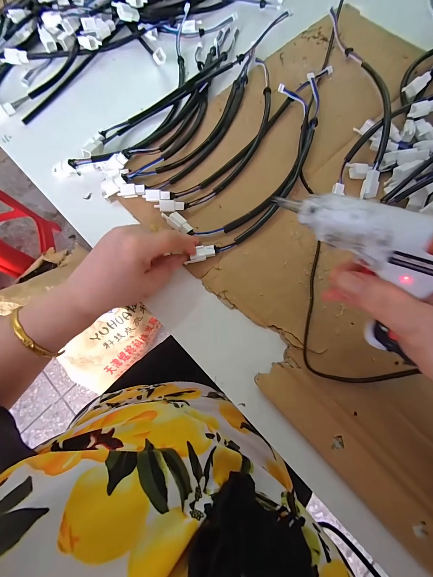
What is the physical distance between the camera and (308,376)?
0.26m

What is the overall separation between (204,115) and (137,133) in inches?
3.97

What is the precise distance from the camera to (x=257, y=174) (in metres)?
0.33

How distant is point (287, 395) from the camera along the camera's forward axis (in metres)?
0.26

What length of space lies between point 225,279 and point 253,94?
0.29m

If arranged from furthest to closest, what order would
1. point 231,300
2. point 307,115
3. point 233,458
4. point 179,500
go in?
point 307,115
point 231,300
point 233,458
point 179,500

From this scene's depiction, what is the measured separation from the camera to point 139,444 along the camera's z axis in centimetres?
18.3

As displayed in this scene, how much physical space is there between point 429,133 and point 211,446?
0.44 meters

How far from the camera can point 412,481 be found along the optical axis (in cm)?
23.7

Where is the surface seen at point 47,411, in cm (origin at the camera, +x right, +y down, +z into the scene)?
(-66.8, 48.7, 99.9)

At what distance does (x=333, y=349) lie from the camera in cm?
26.9

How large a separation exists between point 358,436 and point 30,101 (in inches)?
24.50

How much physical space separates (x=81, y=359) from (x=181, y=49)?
87.7 cm

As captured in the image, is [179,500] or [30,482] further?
[179,500]

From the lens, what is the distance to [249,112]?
36.8 cm

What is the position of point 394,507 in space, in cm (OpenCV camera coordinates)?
(16.3, 20.1, 23.2)

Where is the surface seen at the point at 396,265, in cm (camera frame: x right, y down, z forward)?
(10.5, -1.4, 14.7)

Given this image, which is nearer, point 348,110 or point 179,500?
point 179,500

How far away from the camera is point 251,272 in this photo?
298mm

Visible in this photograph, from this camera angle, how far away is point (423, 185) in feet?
0.91

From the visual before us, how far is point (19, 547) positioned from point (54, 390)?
110.6 cm

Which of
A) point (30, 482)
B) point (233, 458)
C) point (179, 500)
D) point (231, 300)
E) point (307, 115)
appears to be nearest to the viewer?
point (30, 482)

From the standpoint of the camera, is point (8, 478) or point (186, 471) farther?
point (186, 471)
